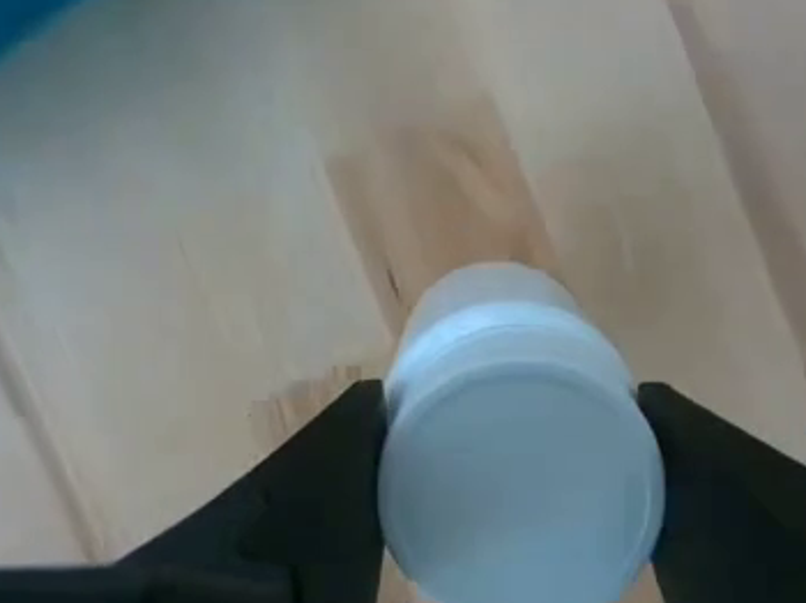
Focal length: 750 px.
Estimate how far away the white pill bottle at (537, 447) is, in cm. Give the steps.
Real size ≈ 3.2 cm
Edge pixels: (385, 447), (657, 447)
Apparent size = 657 - 385 = 272 px
Distance from the camera = focal length * real size / apparent size = 750 * 3.2 / 272 = 8.8 cm
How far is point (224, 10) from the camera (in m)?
0.169
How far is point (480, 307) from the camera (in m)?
0.102
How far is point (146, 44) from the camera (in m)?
0.171
